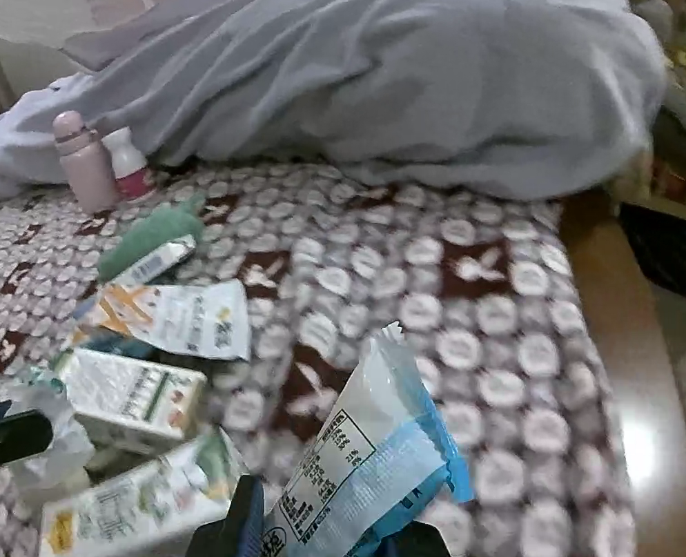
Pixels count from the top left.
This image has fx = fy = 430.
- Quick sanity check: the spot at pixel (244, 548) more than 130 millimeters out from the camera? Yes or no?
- no
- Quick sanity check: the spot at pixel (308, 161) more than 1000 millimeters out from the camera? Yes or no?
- no
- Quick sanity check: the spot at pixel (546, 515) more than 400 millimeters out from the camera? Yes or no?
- no
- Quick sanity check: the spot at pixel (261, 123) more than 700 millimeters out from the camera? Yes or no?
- no
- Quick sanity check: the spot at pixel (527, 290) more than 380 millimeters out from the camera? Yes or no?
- no
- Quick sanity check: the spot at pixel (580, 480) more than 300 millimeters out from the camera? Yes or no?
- no
